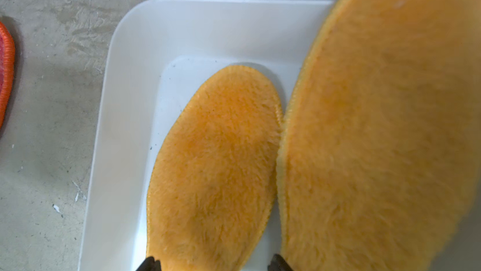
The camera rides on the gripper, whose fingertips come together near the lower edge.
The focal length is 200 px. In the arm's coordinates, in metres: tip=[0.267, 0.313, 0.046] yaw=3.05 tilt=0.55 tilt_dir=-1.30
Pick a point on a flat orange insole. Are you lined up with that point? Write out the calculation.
Flat orange insole: at (215, 163)
Spot straight below the gripper: (220, 249)
Gap right in the image ≈ -0.002 m
Gap up in the image ≈ 0.048 m
Image right, in the arm's axes = (cos(yaw), sin(yaw)) = (cos(3.05), sin(3.05)) = (-0.996, 0.091)
Image up, in the arm's axes = (-sin(yaw), cos(yaw)) = (-0.091, -0.996)
Move = gap right * image right + gap up * image up = -0.002 * (-0.996, 0.091) + 0.048 * (-0.091, -0.996) = (-0.002, -0.048) m
New position = tip + move = (0.267, 0.313) + (-0.002, -0.048) = (0.265, 0.265) m
Length of the move = sqrt((-0.002)^2 + (-0.048)^2) = 0.048 m
Lined up (within 0.02 m)? 0.048 >= 0.02, so no
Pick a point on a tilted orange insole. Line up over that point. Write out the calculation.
Tilted orange insole: at (386, 132)
Spot straight below the gripper: (220, 249)
Gap right in the image ≈ 0.078 m
Gap up in the image ≈ 0.061 m
Image right, in the arm's axes = (cos(yaw), sin(yaw)) = (cos(3.05), sin(3.05)) = (-0.996, 0.091)
Image up, in the arm's axes = (-sin(yaw), cos(yaw)) = (-0.091, -0.996)
Move = gap right * image right + gap up * image up = 0.078 * (-0.996, 0.091) + 0.061 * (-0.091, -0.996) = (-0.083, -0.054) m
New position = tip + move = (0.267, 0.313) + (-0.083, -0.054) = (0.184, 0.259) m
Length of the move = sqrt((-0.083)^2 + (-0.054)^2) = 0.099 m
Lined up before moving (within 0.02 m)? 0.099 >= 0.02, so no
